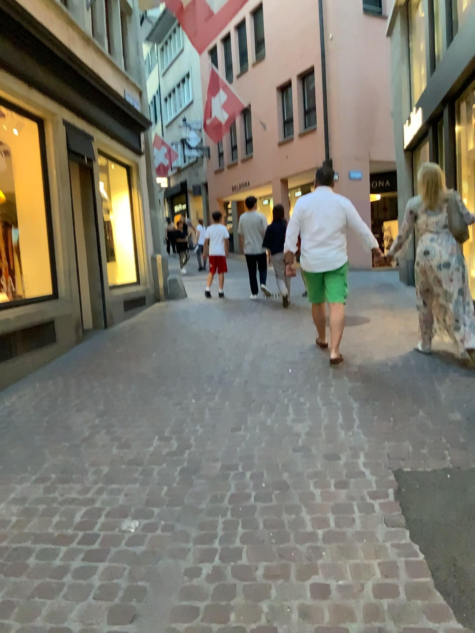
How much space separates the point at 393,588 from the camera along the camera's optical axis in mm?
1855

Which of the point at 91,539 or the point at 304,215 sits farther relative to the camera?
the point at 304,215

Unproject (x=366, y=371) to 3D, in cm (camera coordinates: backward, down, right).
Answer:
(-450, 52, 111)

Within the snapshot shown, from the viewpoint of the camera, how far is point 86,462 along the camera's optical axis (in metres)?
3.10

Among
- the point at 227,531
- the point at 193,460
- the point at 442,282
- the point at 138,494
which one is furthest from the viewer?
the point at 442,282

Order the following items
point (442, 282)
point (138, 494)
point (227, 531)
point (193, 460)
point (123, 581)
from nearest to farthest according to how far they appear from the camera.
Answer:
point (123, 581) < point (227, 531) < point (138, 494) < point (193, 460) < point (442, 282)

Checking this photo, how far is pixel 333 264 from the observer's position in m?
4.72

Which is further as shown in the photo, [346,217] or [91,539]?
[346,217]

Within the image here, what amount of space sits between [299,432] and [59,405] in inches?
77.2

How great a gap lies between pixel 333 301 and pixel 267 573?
3181 mm

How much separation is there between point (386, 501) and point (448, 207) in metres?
2.81

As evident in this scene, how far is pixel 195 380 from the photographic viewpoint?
462 cm

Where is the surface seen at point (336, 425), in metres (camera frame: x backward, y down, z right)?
(-3.40, 0.75, 0.65)

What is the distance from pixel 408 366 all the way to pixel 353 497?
2243 mm

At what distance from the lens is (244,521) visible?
7.75 ft

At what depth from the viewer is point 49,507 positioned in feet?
8.59

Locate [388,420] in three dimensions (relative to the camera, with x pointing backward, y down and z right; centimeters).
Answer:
(-339, 71, 98)

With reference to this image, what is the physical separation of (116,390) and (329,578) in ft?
9.41

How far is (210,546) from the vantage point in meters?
2.20

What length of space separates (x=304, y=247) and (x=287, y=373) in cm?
114

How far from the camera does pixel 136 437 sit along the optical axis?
135 inches

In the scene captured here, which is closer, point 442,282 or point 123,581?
point 123,581

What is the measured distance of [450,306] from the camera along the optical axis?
4426 mm
